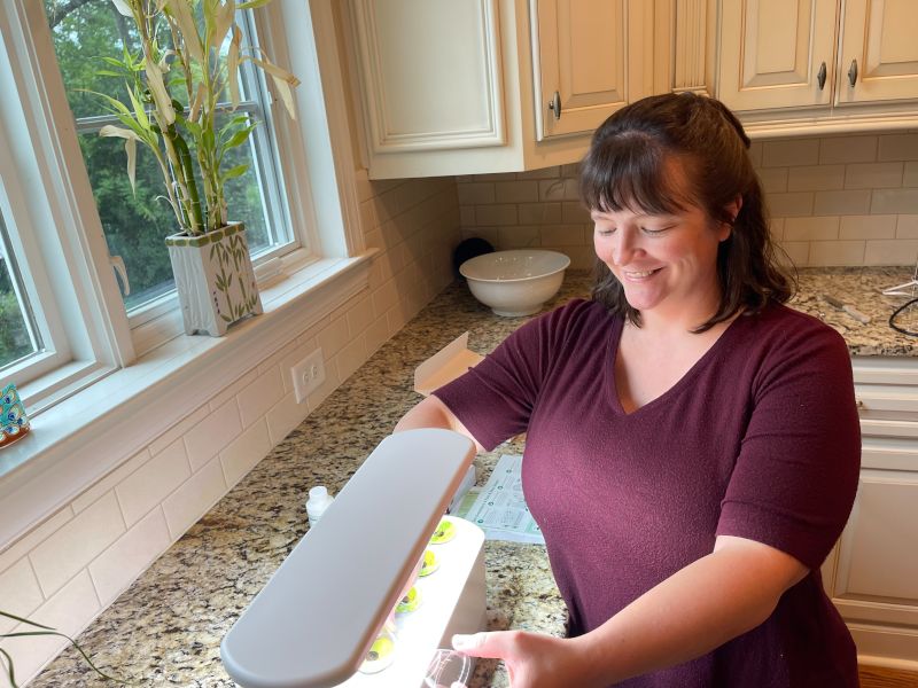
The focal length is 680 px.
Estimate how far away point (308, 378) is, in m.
1.568
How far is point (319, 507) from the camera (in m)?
1.102
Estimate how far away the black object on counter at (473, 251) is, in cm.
246.3
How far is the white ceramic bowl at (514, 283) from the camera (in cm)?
216.0
